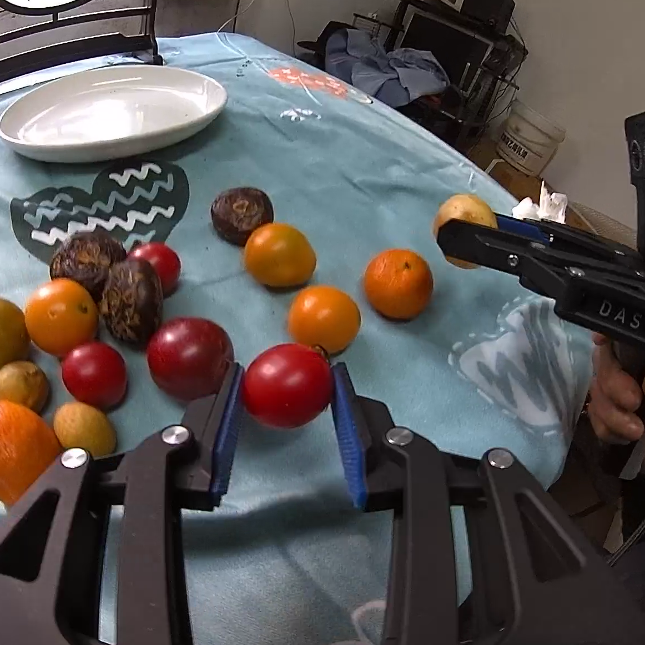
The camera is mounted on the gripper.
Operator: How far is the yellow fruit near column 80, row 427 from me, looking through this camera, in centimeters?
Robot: 11.1 centimeters.
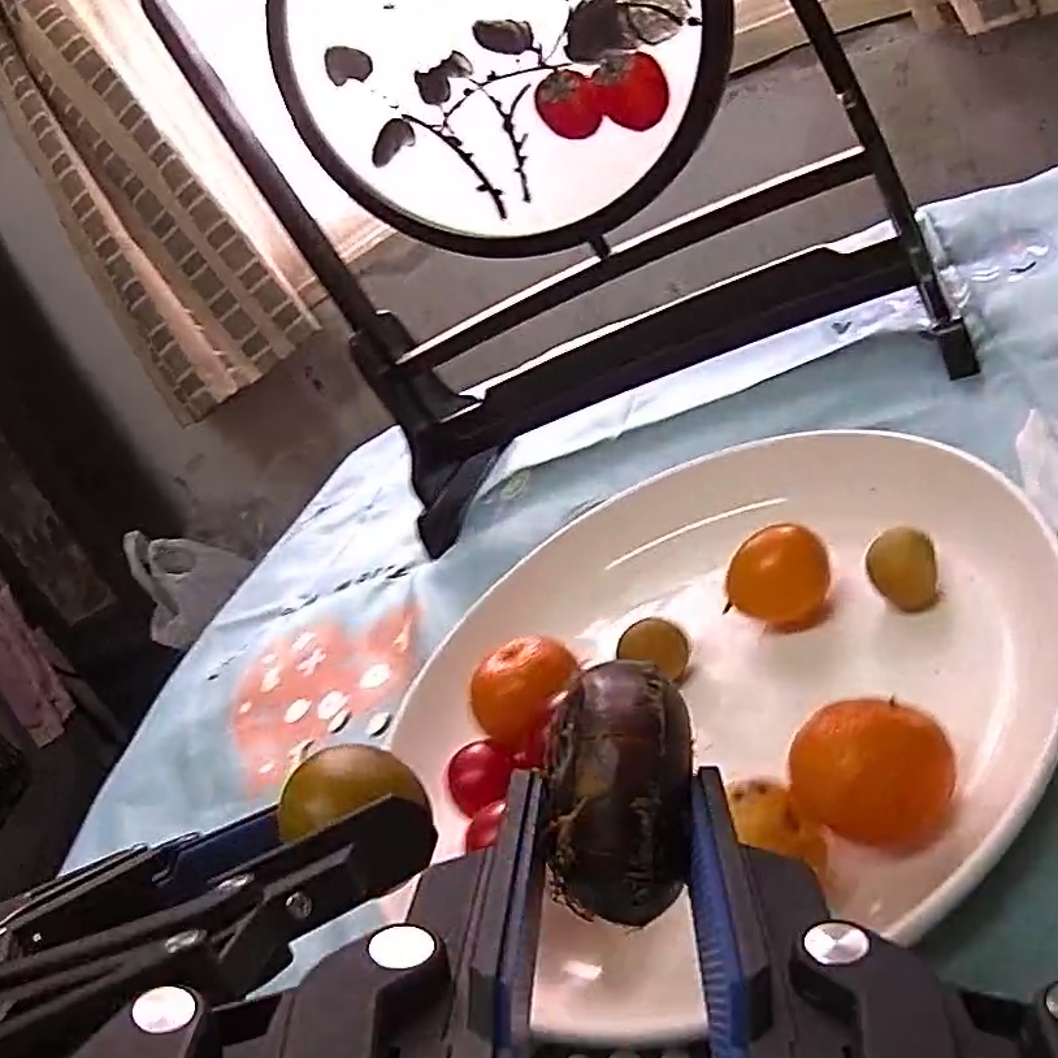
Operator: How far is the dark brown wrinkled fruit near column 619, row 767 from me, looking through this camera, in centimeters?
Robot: 11.3 centimeters.
